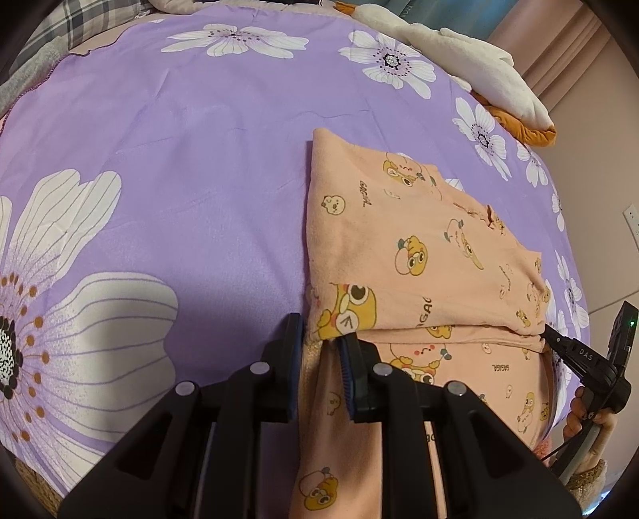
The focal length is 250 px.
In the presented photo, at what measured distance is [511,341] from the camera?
0.16m

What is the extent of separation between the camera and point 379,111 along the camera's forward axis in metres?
0.27

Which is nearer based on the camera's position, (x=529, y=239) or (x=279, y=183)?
(x=279, y=183)

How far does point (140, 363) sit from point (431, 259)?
0.529 ft

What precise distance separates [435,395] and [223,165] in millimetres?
159

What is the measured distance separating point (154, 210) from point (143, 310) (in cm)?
5.3

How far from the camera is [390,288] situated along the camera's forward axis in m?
0.12

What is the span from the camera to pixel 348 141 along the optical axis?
0.20m

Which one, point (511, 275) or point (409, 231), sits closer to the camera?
point (409, 231)

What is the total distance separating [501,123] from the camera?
0.50 meters

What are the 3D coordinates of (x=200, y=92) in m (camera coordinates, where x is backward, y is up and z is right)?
(-0.162, 0.150, -0.107)

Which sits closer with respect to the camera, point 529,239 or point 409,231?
point 409,231

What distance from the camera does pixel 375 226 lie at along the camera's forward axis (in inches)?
5.24

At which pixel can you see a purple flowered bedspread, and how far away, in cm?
(199, 120), 14.5 cm

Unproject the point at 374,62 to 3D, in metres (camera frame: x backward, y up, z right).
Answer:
(-0.374, 0.408, 0.111)

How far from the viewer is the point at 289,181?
0.15 meters

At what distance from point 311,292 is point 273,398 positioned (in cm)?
5.9

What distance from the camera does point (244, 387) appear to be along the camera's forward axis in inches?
2.59
